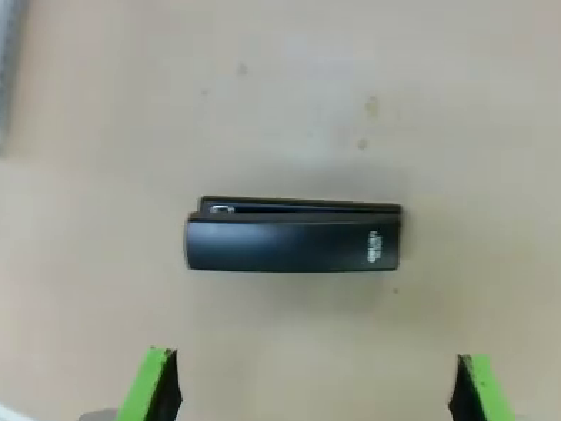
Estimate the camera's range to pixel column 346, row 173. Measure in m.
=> It's roughly 0.291 m from the lens.
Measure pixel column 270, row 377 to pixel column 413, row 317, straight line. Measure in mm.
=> Roughly 101 mm.
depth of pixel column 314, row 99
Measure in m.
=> Estimated at 0.286 m.
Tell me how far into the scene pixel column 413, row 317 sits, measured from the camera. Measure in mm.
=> I'd estimate 301 mm.
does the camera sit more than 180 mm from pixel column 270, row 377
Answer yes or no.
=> Yes.
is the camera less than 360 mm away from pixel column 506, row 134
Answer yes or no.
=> Yes.
